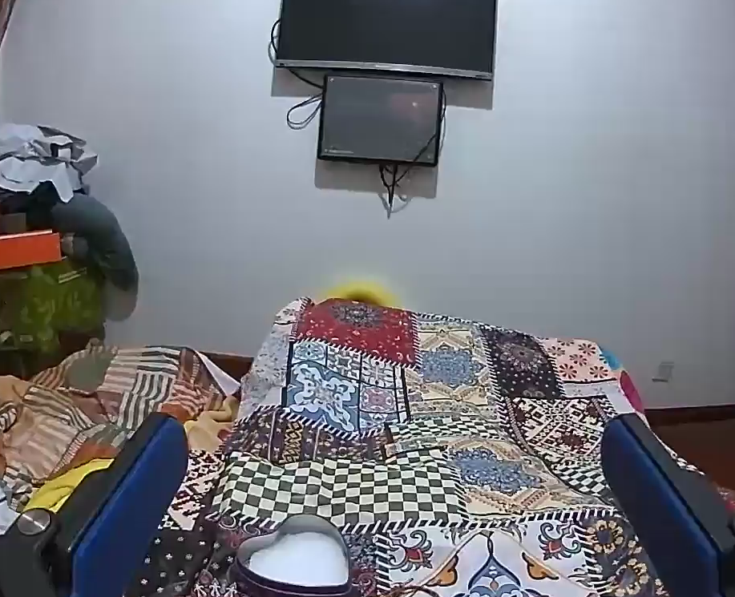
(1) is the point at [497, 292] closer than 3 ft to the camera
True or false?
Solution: false
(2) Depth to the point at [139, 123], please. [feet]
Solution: 5.3 ft
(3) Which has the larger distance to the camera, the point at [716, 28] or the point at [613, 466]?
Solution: the point at [716, 28]
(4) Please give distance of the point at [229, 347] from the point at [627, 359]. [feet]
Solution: 5.1 ft
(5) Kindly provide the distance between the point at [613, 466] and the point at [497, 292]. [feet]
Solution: 5.5 ft
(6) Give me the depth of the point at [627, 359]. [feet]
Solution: 5.8 ft
